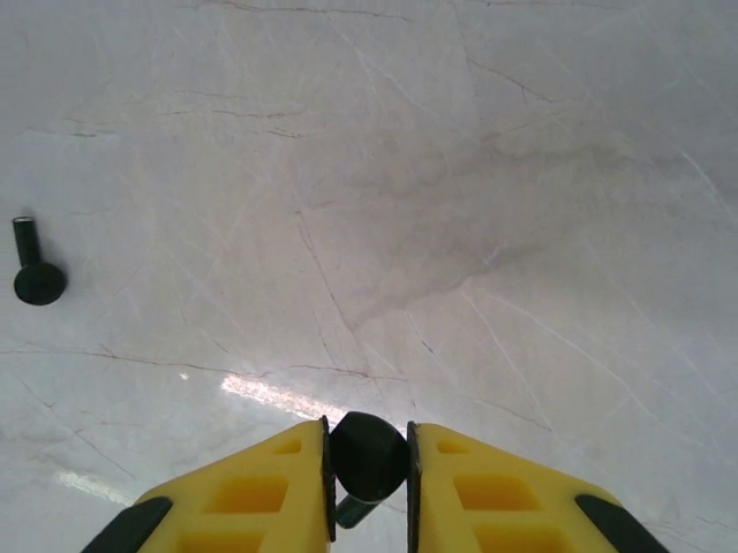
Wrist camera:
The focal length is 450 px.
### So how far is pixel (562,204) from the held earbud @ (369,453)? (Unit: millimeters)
92 mm.

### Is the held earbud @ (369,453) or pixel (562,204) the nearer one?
The held earbud @ (369,453).

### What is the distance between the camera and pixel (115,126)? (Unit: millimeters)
152 mm.

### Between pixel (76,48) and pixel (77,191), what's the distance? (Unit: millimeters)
47 mm.

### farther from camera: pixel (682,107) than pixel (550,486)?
Yes.

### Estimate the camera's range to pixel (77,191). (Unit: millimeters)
159 mm.

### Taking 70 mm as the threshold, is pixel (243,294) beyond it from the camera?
Yes.

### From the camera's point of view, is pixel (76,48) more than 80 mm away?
Yes.

